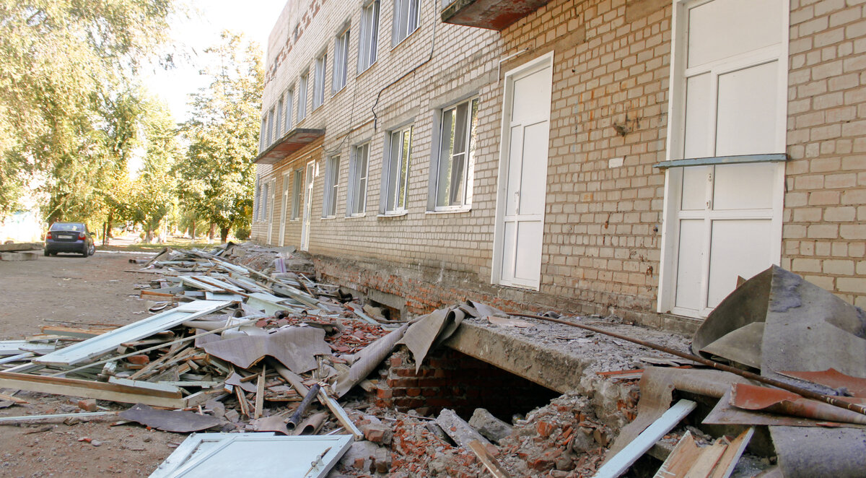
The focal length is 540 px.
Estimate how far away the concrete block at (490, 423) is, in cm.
392.6
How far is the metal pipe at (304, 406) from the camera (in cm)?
439.5
